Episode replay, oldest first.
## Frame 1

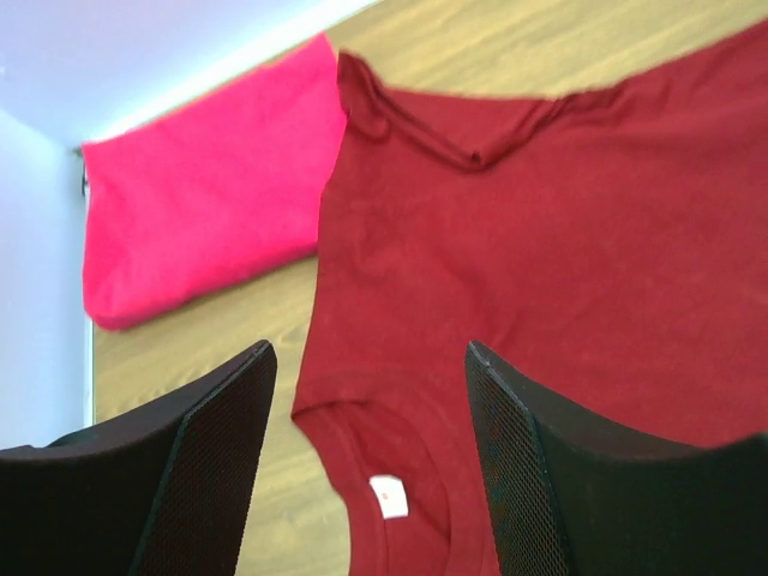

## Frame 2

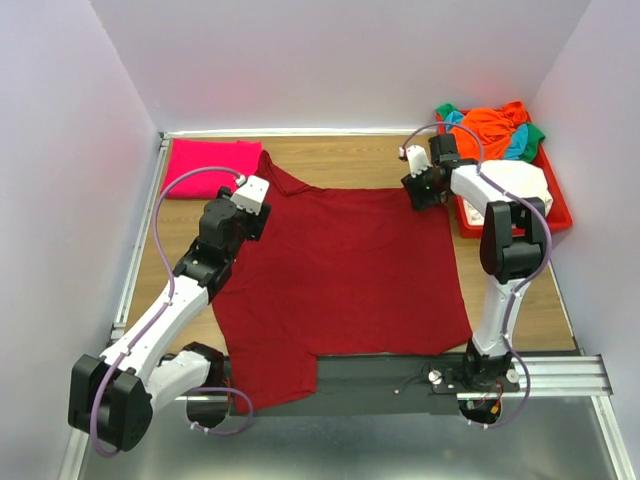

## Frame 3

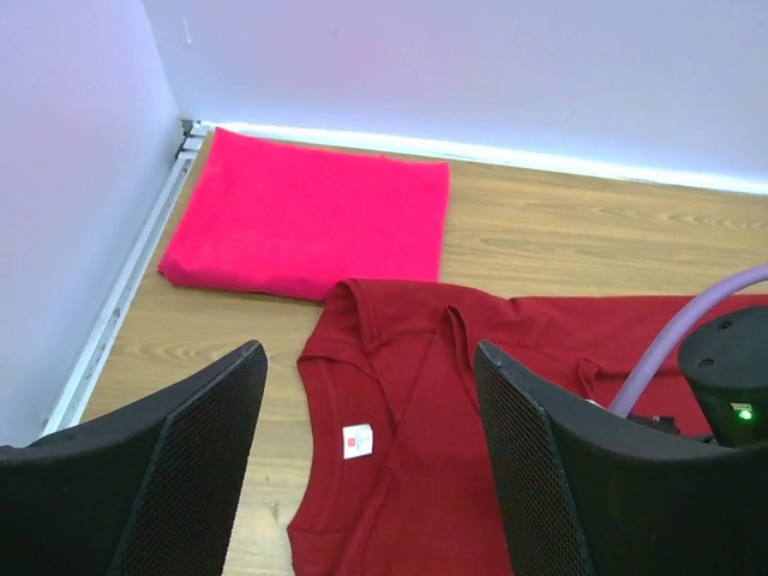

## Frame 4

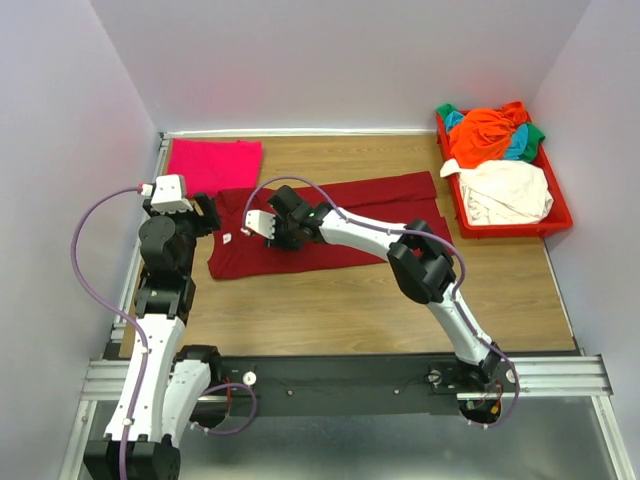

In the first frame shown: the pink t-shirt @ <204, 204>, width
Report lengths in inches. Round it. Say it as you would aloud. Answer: Ten inches
